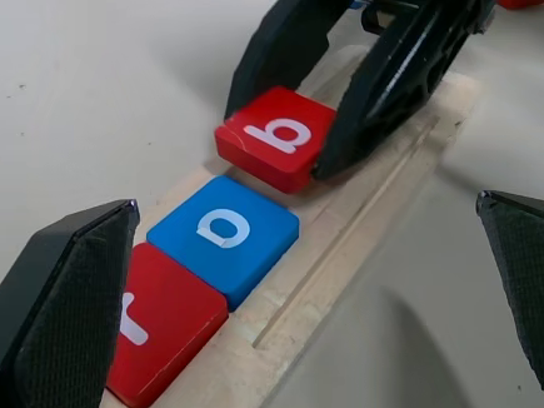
Which of pixel (51, 263) and pixel (377, 269) is at the greater distance from the camera?
Answer:
pixel (377, 269)
Can the camera see the wooden tray right now? Answer yes or no.
Answer:
yes
